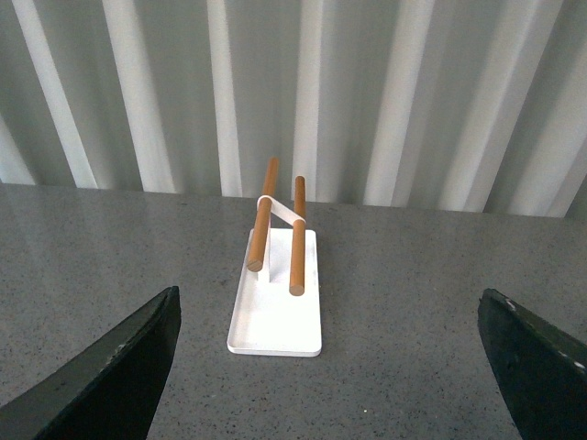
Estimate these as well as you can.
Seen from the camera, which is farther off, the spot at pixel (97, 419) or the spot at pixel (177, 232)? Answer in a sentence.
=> The spot at pixel (177, 232) sits farther back.
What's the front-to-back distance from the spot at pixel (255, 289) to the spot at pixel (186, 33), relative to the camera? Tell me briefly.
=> Estimated 9.6cm.
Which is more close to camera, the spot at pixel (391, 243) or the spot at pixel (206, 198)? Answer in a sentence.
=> Pretty sure it's the spot at pixel (391, 243).
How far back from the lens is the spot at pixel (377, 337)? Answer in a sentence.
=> It's roughly 44.1cm from the lens.
